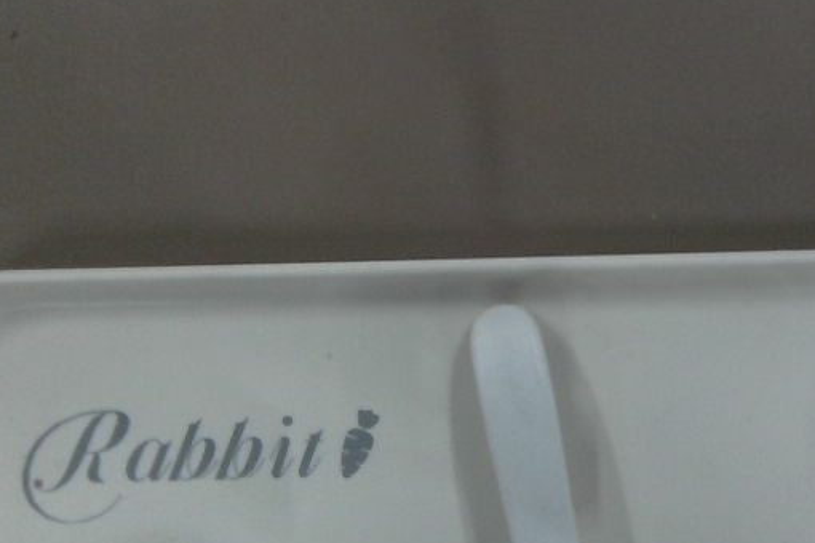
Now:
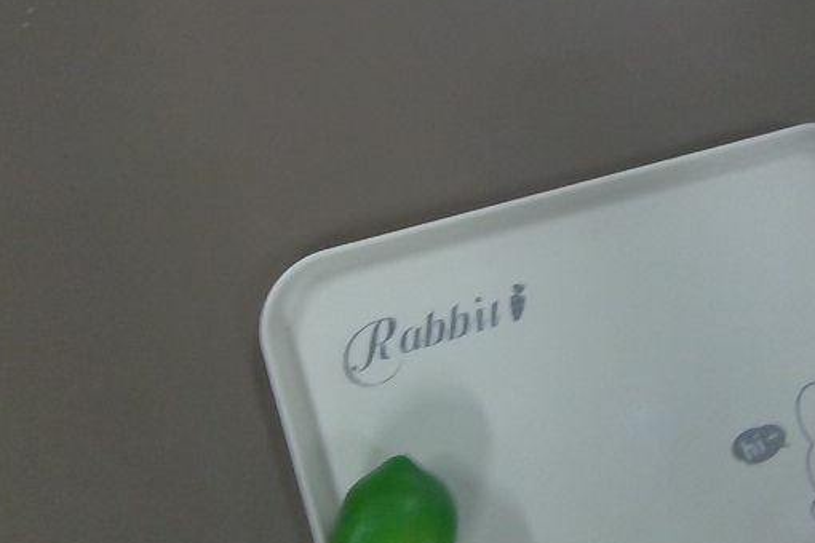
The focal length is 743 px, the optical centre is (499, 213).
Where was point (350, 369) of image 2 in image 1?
[31, 484]
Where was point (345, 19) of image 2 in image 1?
out of view
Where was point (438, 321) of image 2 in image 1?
[205, 441]
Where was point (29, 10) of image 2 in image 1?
out of view
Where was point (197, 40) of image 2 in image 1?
out of view
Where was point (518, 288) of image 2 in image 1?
[367, 418]
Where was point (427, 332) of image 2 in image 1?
[180, 455]
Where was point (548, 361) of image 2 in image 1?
out of view
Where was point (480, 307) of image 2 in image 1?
[287, 435]
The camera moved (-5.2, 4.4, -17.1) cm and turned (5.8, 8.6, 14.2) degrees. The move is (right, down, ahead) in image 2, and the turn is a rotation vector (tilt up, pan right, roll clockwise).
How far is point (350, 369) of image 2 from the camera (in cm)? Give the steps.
In image 1: (31, 484)
Lens distortion: small
Without the rotation = (31, 484) rotated by (-5.8, -8.6, -14.2) degrees = (-65, 752)
Shift in x = -65 − 350 = -415 px
Pixels from centre = -65 − 499 = -564 px
Depth = (focal length × move right − pixels from centre × move ahead) / shift = (743 × (-5.2) − (-564) × (-17.1)) / (-415) = (-3863.6 − 9644.4) / (-415) = -13508 / (-415) = 32.5 cm
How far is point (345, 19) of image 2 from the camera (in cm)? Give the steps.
In image 1: out of view, so can't triangulate
Estimated depth ≈ 35.0 cm
